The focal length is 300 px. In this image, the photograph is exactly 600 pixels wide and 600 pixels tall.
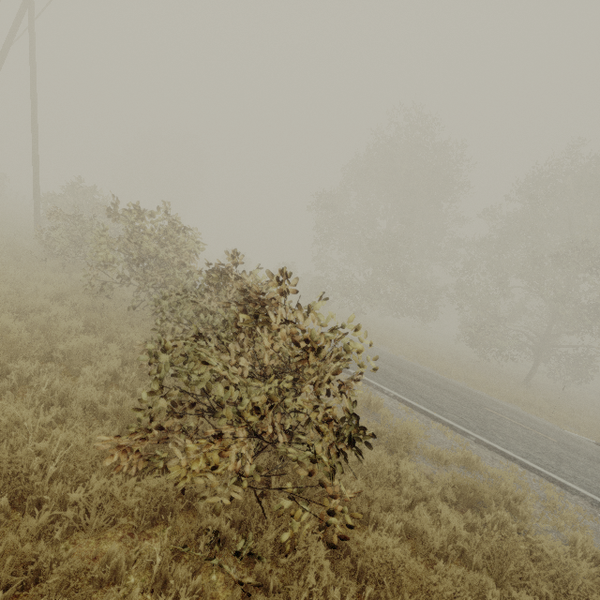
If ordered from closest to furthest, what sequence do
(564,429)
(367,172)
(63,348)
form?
(63,348) → (564,429) → (367,172)

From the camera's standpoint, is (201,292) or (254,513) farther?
(201,292)

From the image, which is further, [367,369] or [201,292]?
[367,369]

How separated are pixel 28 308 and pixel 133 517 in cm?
581

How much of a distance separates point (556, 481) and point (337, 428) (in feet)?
26.1

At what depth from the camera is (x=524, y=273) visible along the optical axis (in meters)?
20.5

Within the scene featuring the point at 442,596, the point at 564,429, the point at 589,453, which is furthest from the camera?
the point at 564,429

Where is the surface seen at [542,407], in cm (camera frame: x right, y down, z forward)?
(1282, 568, 1587)

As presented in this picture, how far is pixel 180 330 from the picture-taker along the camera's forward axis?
3.52 m

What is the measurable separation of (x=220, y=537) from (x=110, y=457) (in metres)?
1.52

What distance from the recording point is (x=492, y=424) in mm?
9906

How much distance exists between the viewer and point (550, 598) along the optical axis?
153 inches

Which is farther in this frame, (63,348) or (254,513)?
(63,348)

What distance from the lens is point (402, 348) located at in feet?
66.1

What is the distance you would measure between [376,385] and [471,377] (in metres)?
10.7

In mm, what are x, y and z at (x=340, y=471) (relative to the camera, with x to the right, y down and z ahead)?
(393, 1650, 2893)

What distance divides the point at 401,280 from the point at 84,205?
21.5 metres

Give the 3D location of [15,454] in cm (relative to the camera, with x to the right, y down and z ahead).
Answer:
(-311, 168, 328)

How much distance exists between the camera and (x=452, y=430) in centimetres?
831

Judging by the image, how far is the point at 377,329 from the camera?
25.6 meters

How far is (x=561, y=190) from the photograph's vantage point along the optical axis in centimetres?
1962
